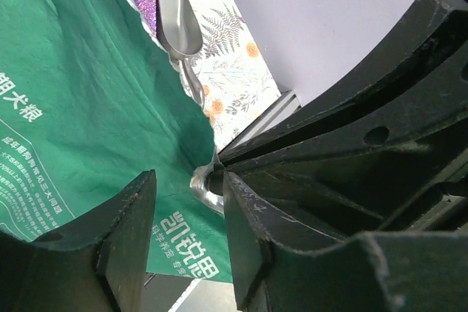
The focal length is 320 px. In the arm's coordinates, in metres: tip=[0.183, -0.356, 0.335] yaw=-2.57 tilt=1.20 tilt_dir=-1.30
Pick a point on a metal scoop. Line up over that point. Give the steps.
Metal scoop: at (179, 34)
Spot straight below the gripper: (36, 196)
Gap right in the picture ≈ 0.191 m
Gap up in the picture ≈ 0.280 m
Picture right, in the arm's axes = (cos(yaw), sin(yaw)) = (cos(-2.57), sin(-2.57)) = (-0.841, -0.541)
Picture up, in the arm's axes = (-sin(yaw), cos(yaw)) = (0.541, -0.841)
Move = gap right · picture right + gap up · picture up = 0.191 · (-0.841, -0.541) + 0.280 · (0.541, -0.841) = (-0.009, -0.339) m
Target = tip + move = (0.183, -0.356) + (-0.009, -0.339) = (0.174, -0.695) m
Distance to move = √((-0.009)² + (-0.339)²) = 0.339 m
Lined up already (within 0.02 m)? 0.339 ≥ 0.02, so no
